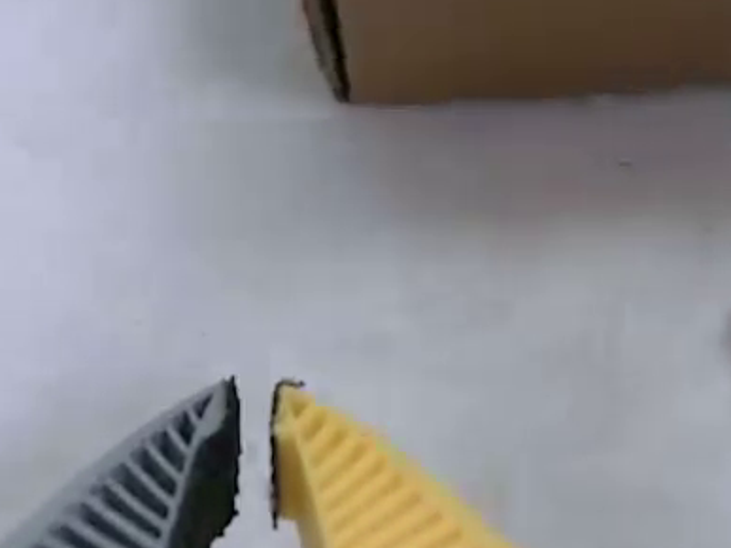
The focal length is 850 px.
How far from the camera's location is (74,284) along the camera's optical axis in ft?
0.571

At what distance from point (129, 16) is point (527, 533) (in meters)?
0.142

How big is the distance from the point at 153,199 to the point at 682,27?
0.359ft

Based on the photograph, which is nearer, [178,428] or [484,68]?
[178,428]

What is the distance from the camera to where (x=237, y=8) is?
19.5cm

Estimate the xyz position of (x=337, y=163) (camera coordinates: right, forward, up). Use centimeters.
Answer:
(-0.6, 18.1, 2.3)

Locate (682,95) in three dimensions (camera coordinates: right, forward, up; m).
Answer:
(0.065, 0.182, 0.037)

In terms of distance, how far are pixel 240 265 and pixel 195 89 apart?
4.4 centimetres

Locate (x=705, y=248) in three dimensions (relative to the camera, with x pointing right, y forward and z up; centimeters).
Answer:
(6.6, 17.1, 0.5)

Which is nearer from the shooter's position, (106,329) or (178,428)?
(178,428)

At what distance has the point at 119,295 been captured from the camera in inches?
6.80

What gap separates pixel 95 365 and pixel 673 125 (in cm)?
12.7

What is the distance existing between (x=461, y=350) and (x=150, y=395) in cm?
6.1

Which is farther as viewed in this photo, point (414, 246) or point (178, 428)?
point (414, 246)

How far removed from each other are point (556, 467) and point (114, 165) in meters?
0.110

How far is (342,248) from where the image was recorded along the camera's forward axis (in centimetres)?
17.4

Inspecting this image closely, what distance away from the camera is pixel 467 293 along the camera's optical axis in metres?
0.170

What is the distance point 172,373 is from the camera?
16.7 cm

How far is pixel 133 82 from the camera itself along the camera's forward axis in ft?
0.624

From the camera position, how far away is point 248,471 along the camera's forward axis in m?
0.160

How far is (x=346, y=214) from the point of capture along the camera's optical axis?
0.177 m
